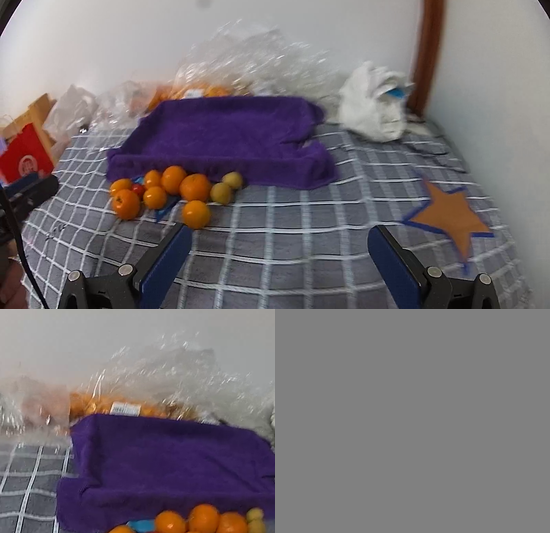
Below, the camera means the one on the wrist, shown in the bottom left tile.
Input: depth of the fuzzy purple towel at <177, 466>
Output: approximately 14.6 in
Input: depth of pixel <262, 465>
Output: approximately 15.6 in
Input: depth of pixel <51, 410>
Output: approximately 16.2 in
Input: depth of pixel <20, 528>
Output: approximately 8.7 in
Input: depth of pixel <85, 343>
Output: approximately 20.5 in
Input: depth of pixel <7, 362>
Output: approximately 19.8 in
